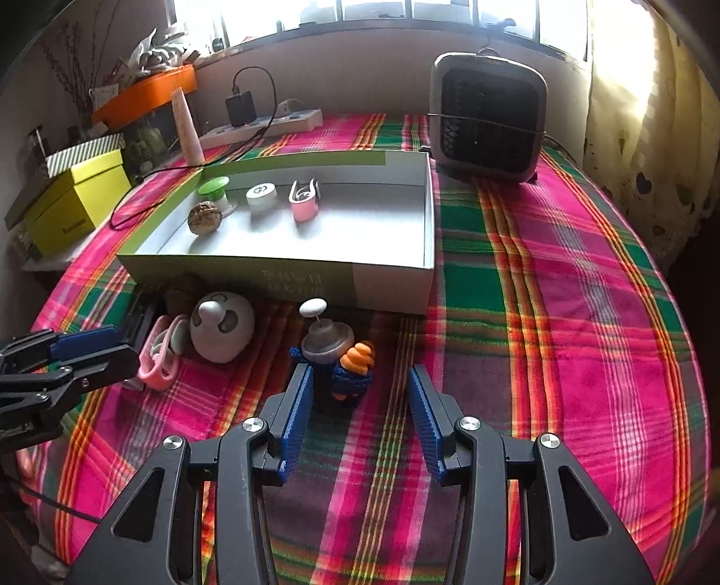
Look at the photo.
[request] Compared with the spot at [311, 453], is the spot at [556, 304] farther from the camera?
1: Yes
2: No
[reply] 1
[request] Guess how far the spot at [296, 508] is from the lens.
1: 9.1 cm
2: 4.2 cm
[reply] 1
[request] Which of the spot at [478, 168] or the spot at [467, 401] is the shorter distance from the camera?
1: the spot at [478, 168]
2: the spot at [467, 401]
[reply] 2
